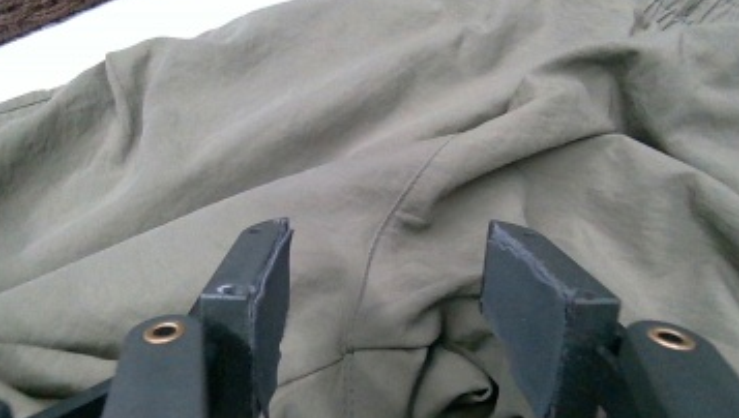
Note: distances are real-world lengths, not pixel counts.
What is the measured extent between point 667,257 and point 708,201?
0.030 metres

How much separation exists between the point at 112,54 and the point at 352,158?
6.71 inches

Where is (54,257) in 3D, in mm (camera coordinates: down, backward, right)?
(22, -193, -142)

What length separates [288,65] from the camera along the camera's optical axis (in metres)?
0.267

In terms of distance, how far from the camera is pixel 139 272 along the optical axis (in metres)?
0.185

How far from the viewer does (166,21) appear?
30.4 cm

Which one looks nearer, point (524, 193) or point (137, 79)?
point (524, 193)

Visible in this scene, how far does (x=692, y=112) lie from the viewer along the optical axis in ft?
0.760

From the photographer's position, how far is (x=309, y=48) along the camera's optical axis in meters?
0.274

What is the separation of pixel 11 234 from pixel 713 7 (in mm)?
402

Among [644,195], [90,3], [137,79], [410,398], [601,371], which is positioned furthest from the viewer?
[90,3]

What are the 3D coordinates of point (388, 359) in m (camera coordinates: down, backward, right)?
(0.053, -0.160, 0.006)

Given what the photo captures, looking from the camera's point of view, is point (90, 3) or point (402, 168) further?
point (90, 3)

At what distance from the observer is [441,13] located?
0.289 m

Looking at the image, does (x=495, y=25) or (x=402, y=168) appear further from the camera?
(x=495, y=25)

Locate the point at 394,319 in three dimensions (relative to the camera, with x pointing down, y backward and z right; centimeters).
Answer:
(4.1, -16.7, 0.9)

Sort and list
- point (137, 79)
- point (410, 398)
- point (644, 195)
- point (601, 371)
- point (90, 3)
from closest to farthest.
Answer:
point (601, 371) → point (410, 398) → point (644, 195) → point (137, 79) → point (90, 3)

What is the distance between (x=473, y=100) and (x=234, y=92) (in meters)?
0.133

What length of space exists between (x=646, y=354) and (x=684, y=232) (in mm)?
154

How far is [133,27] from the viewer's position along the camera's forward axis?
0.301 meters

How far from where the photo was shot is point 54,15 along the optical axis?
0.302m

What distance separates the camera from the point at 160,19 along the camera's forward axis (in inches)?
12.03
